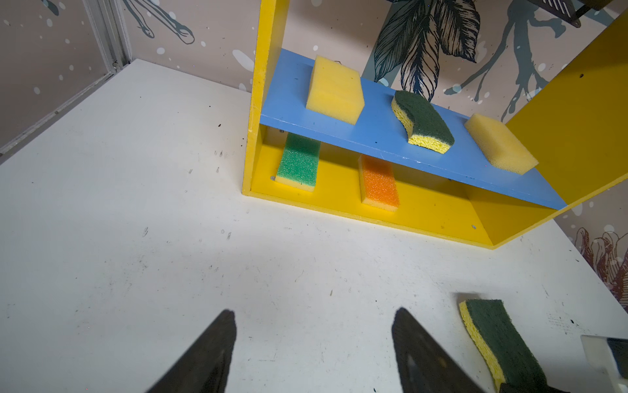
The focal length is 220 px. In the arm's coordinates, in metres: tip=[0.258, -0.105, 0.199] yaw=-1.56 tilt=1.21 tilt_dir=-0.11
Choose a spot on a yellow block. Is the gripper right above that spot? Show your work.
Yellow block: at (334, 97)
Spot straight below the gripper: (254, 369)
Offset right in the image ~ 0.038 m
Offset up in the image ~ 0.239 m
Image right, in the arm's axes = (cos(yaw), sin(yaw)) = (cos(-1.56), sin(-1.56)) = (0.011, -1.000)
Image up, in the arm's axes = (-sin(yaw), cos(yaw)) = (1.000, 0.011)
Move = offset right * image right + offset up * image up = 0.038 * (0.011, -1.000) + 0.239 * (1.000, 0.011) = (0.239, -0.035) m
Target = tip + move = (0.258, -0.105) + (0.239, -0.035) = (0.497, -0.140) m
Distance to move = sqrt(0.239**2 + (-0.035)**2) = 0.242 m
Lined up (within 0.02 m)? 0.242 >= 0.02, so no
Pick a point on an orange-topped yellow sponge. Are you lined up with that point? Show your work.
Orange-topped yellow sponge: at (378, 186)
Spot straight below the gripper: (254, 369)
Offset right in the image ~ 0.183 m
Offset up in the image ~ 0.259 m
Image right, in the arm's axes = (cos(yaw), sin(yaw)) = (cos(-1.56), sin(-1.56)) = (0.011, -1.000)
Image up, in the arm's axes = (-sin(yaw), cos(yaw)) = (1.000, 0.011)
Move = offset right * image right + offset up * image up = 0.183 * (0.011, -1.000) + 0.259 * (1.000, 0.011) = (0.261, -0.180) m
Target = tip + move = (0.258, -0.105) + (0.261, -0.180) = (0.519, -0.285) m
Distance to move = sqrt(0.261**2 + (-0.180)**2) = 0.317 m
Lined up (within 0.02 m)? 0.317 >= 0.02, so no
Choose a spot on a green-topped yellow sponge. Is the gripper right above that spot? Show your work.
Green-topped yellow sponge: at (428, 131)
Spot straight below the gripper: (254, 369)
Offset right in the image ~ 0.176 m
Offset up in the image ~ 0.231 m
Image right, in the arm's axes = (cos(yaw), sin(yaw)) = (cos(-1.56), sin(-1.56)) = (0.011, -1.000)
Image up, in the arm's axes = (-sin(yaw), cos(yaw)) = (1.000, 0.011)
Move = offset right * image right + offset up * image up = 0.176 * (0.011, -1.000) + 0.231 * (1.000, 0.011) = (0.233, -0.173) m
Target = tip + move = (0.258, -0.105) + (0.233, -0.173) = (0.491, -0.278) m
Distance to move = sqrt(0.233**2 + (-0.173)**2) = 0.290 m
Lined up (within 0.02 m)? 0.290 >= 0.02, so no
